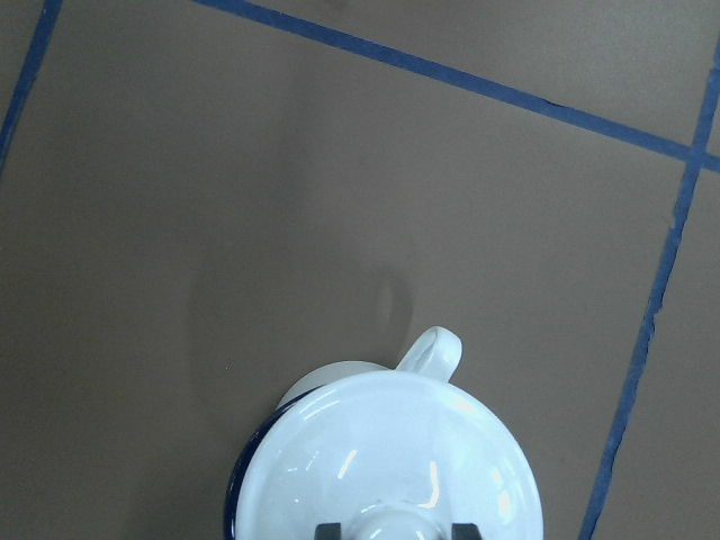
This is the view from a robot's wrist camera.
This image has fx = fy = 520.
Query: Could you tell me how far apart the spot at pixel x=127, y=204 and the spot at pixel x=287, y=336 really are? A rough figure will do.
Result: 0.12 metres
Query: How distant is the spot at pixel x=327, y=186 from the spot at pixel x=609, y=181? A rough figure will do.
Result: 0.17 metres
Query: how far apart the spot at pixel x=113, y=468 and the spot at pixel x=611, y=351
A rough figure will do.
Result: 0.30 metres
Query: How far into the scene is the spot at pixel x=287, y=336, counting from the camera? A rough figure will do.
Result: 0.31 metres
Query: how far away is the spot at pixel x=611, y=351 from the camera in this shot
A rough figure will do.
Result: 0.32 metres
